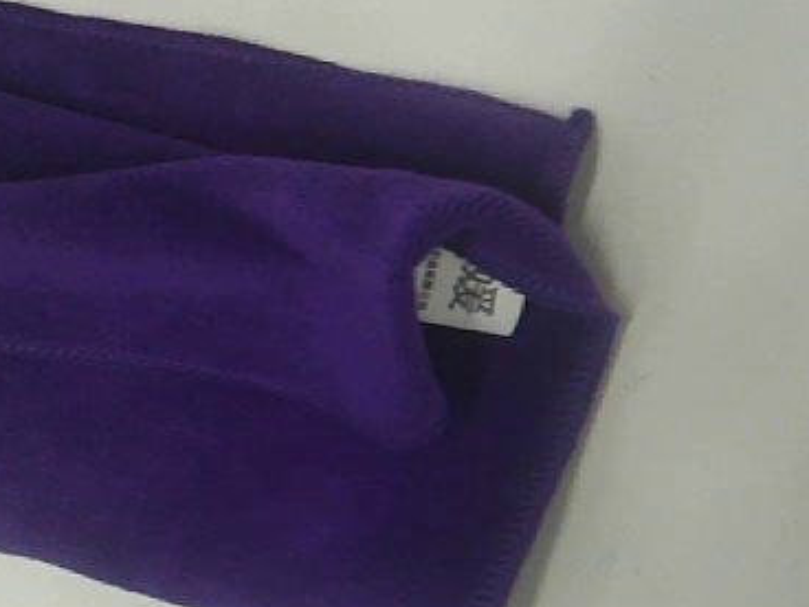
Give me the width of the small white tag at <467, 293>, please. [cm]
1.4 centimetres
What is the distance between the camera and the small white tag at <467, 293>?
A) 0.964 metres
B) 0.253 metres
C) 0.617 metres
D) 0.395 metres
B)
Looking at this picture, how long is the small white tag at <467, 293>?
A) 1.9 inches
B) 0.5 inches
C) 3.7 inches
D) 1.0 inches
D)
